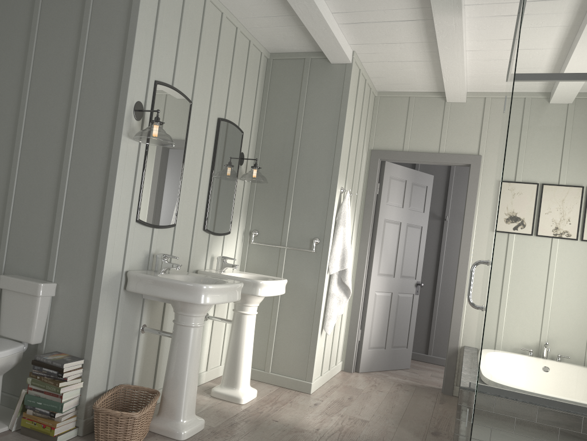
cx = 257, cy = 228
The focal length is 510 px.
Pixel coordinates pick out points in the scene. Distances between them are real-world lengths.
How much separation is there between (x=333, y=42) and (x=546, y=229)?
2.37 m

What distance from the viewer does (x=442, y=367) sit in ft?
18.9

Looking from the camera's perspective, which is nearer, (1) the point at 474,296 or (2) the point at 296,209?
(2) the point at 296,209

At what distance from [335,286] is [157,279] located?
6.08 feet

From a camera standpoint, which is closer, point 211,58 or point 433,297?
point 211,58

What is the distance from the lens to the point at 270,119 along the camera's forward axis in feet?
14.3

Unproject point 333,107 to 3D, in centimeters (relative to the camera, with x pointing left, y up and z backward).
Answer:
(-62, 99, -415)

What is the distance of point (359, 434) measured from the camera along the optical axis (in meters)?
3.31

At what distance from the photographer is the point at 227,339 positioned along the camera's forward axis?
430 cm

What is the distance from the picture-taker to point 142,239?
304 centimetres

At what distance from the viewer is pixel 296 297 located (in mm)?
4165

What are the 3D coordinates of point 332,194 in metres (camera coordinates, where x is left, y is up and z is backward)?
(-0.60, 0.28, -4.10)

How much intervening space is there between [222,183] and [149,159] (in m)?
0.95

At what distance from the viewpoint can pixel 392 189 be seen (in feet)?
16.7

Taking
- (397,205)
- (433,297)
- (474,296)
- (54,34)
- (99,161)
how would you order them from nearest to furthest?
(99,161) < (54,34) < (474,296) < (397,205) < (433,297)

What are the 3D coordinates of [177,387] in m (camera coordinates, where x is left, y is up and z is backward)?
(0.46, -0.92, -2.92)

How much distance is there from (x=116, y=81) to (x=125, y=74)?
0.23 feet

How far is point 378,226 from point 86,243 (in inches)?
121

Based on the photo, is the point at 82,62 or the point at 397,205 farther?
the point at 397,205

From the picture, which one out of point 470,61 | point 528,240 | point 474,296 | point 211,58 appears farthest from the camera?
point 474,296

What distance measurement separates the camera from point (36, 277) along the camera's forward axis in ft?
9.65

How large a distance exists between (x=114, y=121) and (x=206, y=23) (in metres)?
1.08

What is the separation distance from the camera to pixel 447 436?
350 cm
